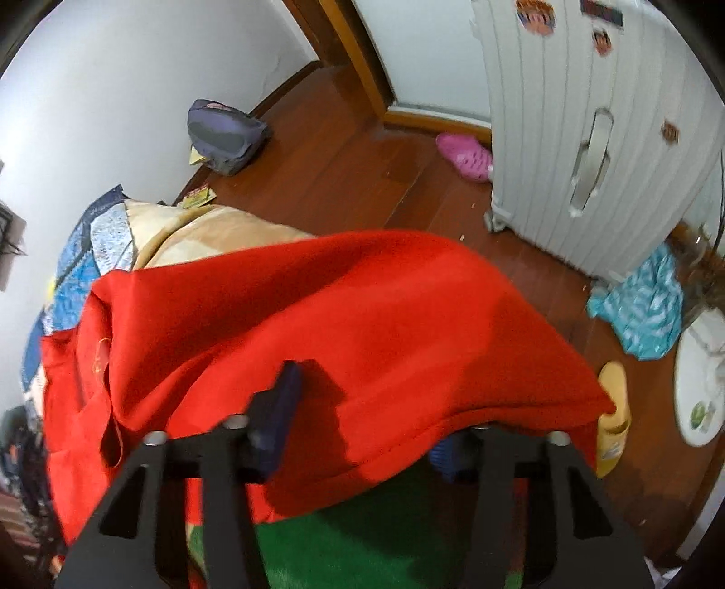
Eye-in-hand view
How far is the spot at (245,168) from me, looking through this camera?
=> Depth: 114.9 centimetres.
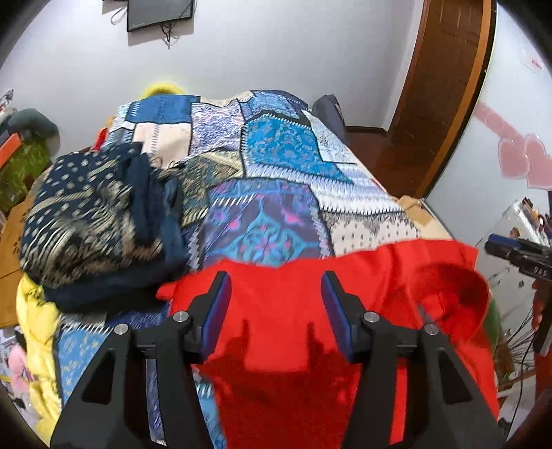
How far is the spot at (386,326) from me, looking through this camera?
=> Depth: 6.8 centimetres.
